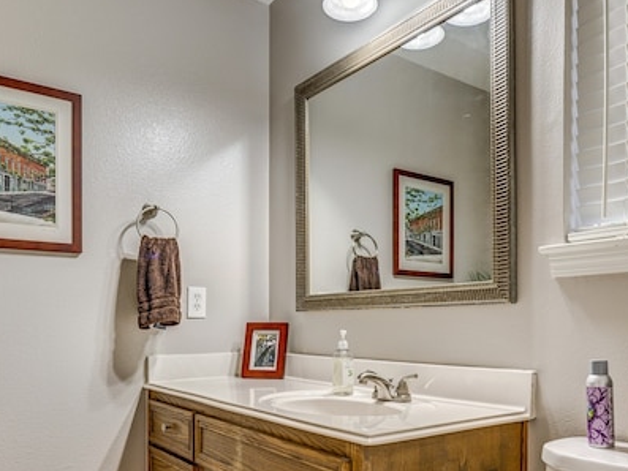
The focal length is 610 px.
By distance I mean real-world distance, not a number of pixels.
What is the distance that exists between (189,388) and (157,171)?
0.77 m

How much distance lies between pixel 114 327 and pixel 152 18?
1119mm

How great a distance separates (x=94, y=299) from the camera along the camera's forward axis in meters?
2.07

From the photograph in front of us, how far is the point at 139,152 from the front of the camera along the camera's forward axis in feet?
7.19

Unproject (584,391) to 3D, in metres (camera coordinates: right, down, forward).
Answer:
(0.58, 0.34, 1.30)

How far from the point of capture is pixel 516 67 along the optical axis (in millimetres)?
1504

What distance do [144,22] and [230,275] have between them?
0.98 m

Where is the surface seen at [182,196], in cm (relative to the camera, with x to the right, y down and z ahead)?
(-48, -14, 228)

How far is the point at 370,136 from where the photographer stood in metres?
2.00

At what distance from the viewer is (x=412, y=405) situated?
157 centimetres

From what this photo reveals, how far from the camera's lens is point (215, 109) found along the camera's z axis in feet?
7.81

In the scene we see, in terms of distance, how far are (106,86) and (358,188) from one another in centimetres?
94

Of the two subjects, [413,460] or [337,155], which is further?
[337,155]

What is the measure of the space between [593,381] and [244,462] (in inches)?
33.3

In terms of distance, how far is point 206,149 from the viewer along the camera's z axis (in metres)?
2.34

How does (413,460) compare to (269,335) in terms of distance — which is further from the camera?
(269,335)

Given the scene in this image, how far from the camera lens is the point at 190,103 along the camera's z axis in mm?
2318

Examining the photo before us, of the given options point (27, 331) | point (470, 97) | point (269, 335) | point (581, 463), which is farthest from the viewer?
point (269, 335)

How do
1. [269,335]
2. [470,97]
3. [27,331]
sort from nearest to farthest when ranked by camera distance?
[470,97] < [27,331] < [269,335]

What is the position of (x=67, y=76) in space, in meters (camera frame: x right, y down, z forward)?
(-0.81, -0.53, 2.05)

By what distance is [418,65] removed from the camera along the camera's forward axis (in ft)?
5.92

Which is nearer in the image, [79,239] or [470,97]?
[470,97]

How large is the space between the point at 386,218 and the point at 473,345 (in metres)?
0.50
